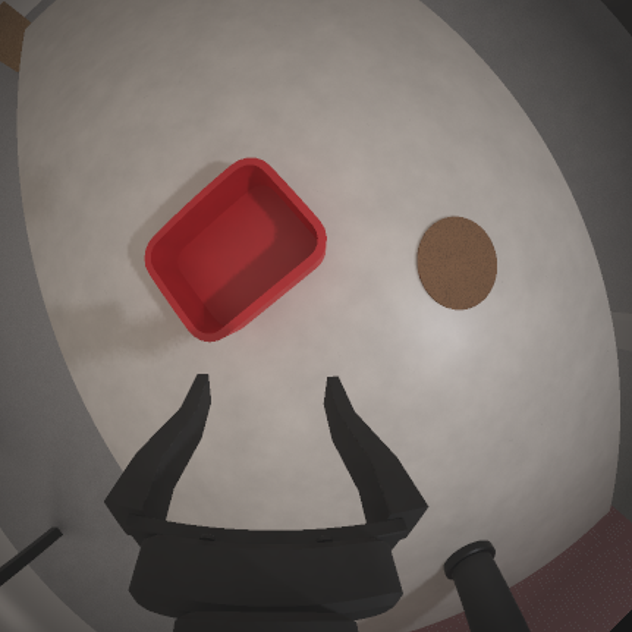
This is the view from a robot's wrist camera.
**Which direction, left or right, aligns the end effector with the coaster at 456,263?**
Right

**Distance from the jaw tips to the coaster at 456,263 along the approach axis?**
14.1 cm

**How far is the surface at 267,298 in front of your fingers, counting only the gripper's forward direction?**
10.8 cm

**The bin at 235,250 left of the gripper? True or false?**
True

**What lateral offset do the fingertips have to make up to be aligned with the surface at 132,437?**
19.4 cm to the left

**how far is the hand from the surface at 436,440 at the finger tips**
26.4 cm

